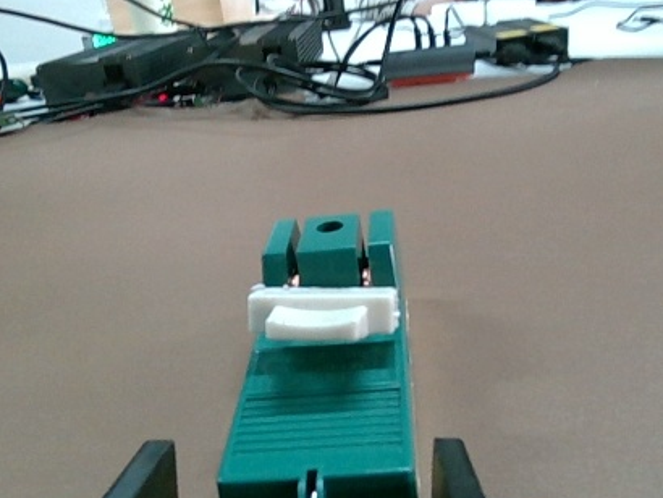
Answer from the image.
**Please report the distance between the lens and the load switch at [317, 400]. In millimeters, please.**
154 mm.

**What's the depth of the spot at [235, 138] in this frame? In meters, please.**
0.51 m.

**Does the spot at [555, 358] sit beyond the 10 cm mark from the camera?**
Yes.

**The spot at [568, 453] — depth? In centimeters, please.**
16 cm.

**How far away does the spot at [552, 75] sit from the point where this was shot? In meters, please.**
0.56 m.

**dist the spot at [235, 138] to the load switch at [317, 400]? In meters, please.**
0.39 m.

